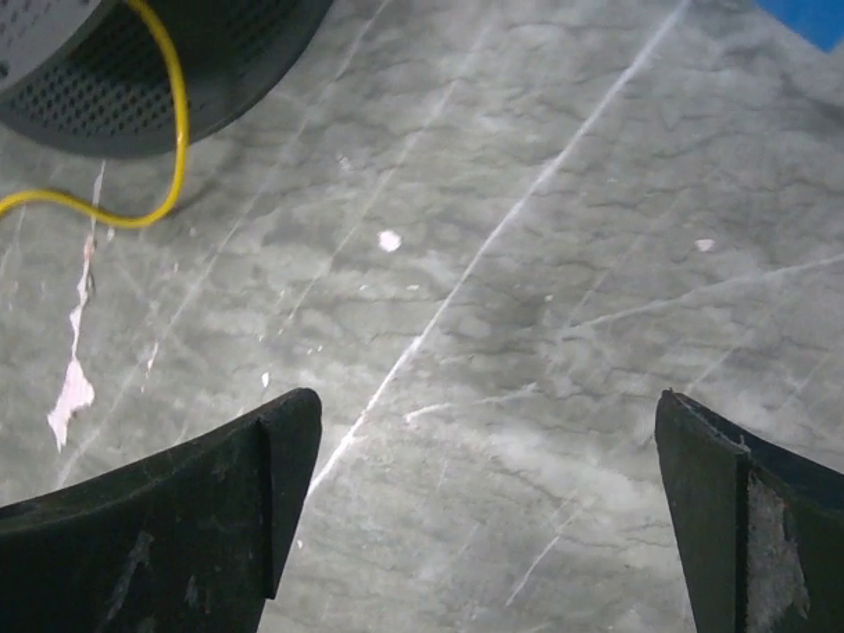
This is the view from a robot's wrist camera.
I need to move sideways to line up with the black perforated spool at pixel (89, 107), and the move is 148 mm to the left.
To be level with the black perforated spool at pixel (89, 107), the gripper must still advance 118 mm.
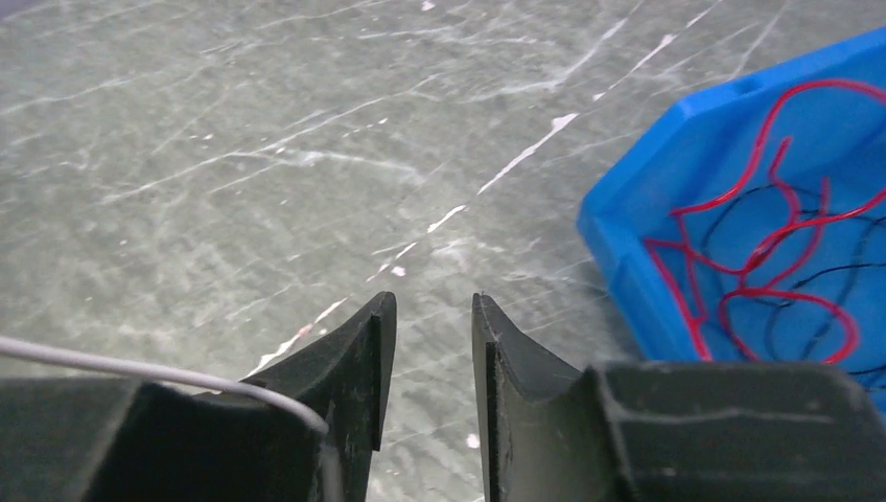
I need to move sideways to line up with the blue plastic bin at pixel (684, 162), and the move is 119 mm to the right.
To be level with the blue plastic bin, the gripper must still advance 93 mm.
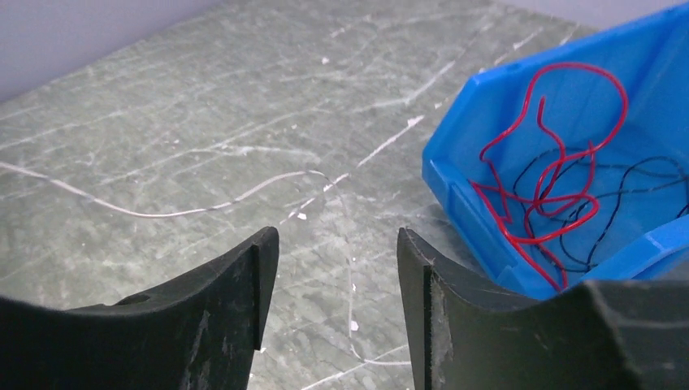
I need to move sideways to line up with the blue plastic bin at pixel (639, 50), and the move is 231 mm to the right.
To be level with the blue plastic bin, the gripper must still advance 181 mm.
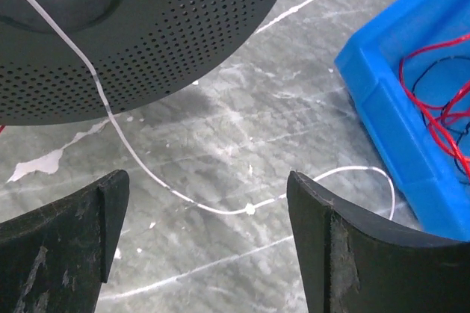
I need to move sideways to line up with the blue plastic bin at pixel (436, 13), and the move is 152 mm to the right.
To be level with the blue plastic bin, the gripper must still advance 124 mm.
